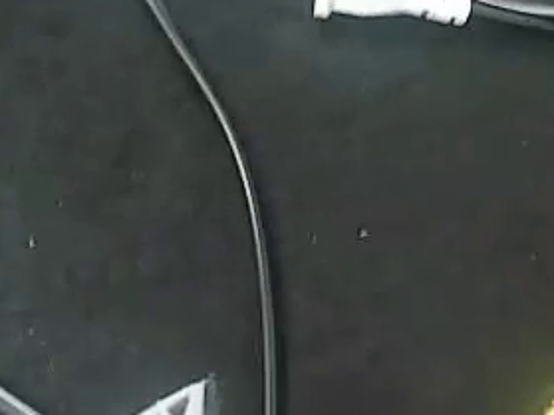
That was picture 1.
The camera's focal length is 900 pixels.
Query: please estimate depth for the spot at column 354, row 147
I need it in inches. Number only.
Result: 8.6
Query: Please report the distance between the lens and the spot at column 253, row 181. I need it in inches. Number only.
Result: 8.3
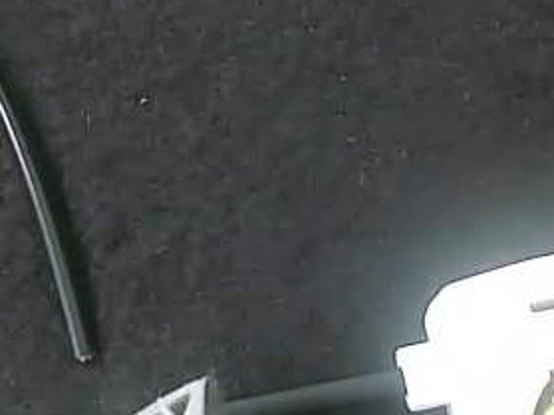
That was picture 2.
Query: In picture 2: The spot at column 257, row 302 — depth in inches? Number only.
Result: 6.6
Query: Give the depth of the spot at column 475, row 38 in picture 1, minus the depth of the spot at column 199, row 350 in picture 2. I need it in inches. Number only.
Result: 2.9
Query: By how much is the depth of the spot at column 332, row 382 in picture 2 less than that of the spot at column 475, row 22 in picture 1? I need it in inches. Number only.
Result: 3.0
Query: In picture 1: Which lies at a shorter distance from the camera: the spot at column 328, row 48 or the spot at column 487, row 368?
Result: spot at column 487, row 368
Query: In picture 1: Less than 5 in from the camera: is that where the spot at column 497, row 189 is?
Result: Nope.
